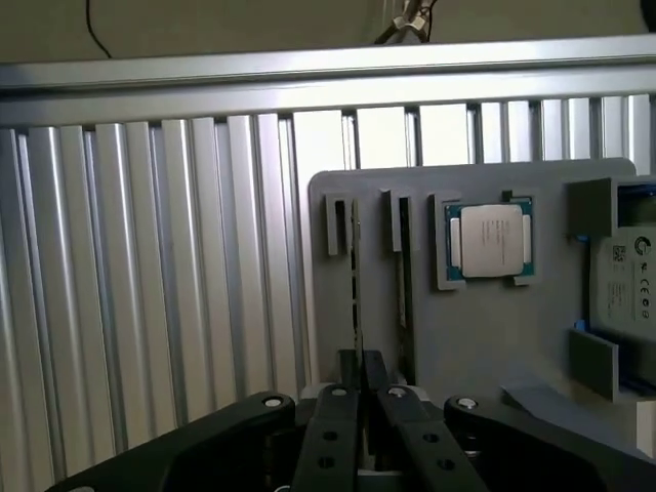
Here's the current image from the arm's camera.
- is the camera less than 0.1 meters away from the hard drive at (627,281)
Reply YES or NO.
- NO
- is the camera less than 0.4 meters away from the ribbed aluminium worktop at (154,287)
Reply YES or NO.
- YES
- is the camera less than 0.6 meters away from the square processor chip at (490,241)
Reply YES or NO.
- YES
- is the camera less than 0.16 meters away from the grey holder at (461,349)
Reply YES or NO.
- NO
- is the camera less than 0.5 meters away from the spot at pixel (229,394)
Reply YES or NO.
- YES
- is the camera less than 0.5 meters away from the spot at pixel (426,62)
Reply YES or NO.
- YES
- Which is further into the scene, the spot at pixel (562,189) or the spot at pixel (69,33)?
- the spot at pixel (69,33)
